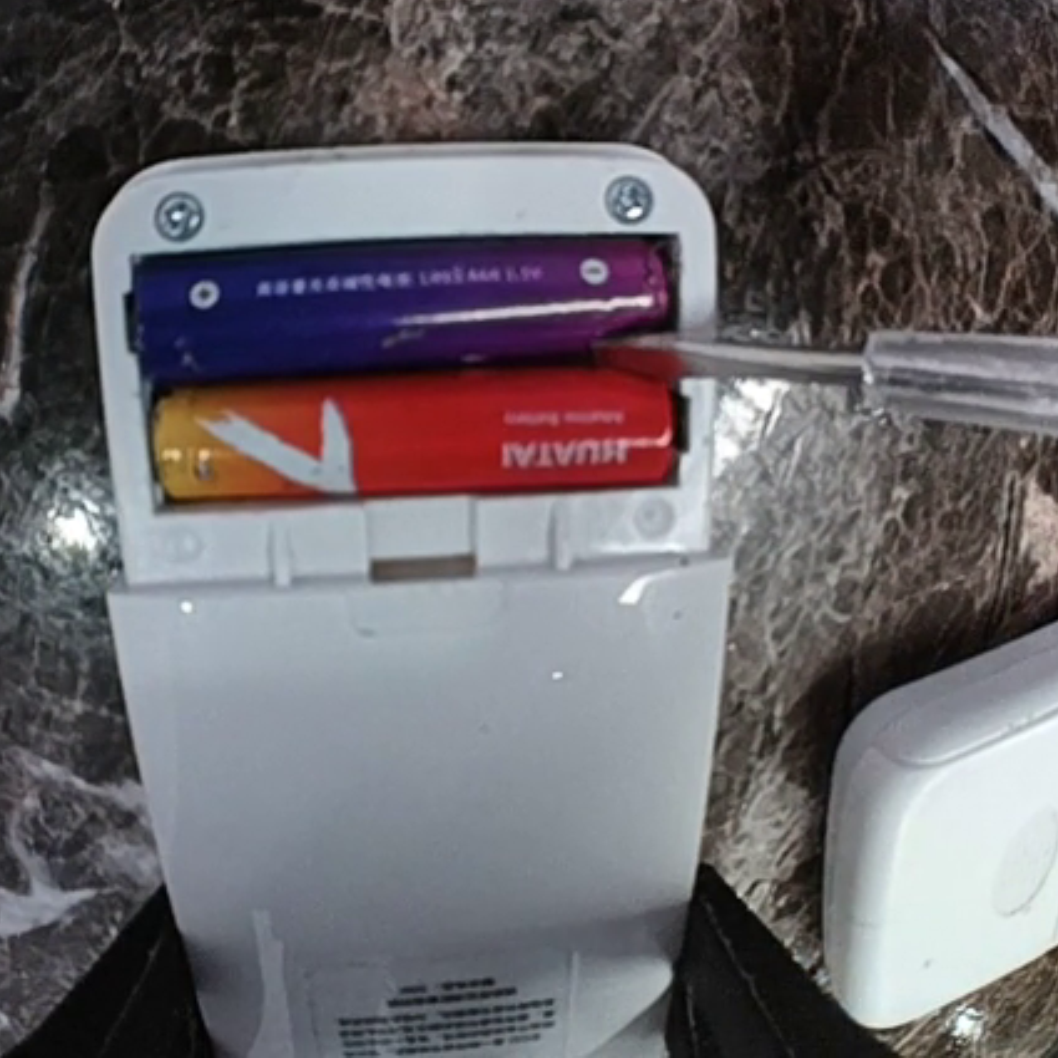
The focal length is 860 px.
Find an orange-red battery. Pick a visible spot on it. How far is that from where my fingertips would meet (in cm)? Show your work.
Where the fingertips would meet: pixel (441, 915), depth ≈ 9.2 cm
Orange-red battery: pixel (511, 429), depth ≈ 6.8 cm
Forward = object depth - fingertip depth = 6.8 - 9.2 = -2.4 cm
Right of the fingertips ≈ 0.5 cm
Down from the fingertips ≈ -5.7 cm
Total distance = sqrt(forward^2 + right^2 + down^2) = sqrt((-2.4)^2 + 0.5^2 + (-5.7)^2) = 6.2 cm
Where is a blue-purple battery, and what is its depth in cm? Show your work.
Pixel: (389, 304)
Edges: (133, 321), (668, 290)
Span in the image = sqrt((668 - 133)^2 + (321 - 290)^2) = 536 px
Actual span ≈ 4.3 cm
Depth = focal length * actual span / span in the image = 860 * 4.3 / 536 = 6.9 cm
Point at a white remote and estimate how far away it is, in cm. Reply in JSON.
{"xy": [1021, 790], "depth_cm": 7.9}
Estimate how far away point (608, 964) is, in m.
0.080
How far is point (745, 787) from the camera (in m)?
0.095
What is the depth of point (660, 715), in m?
0.074
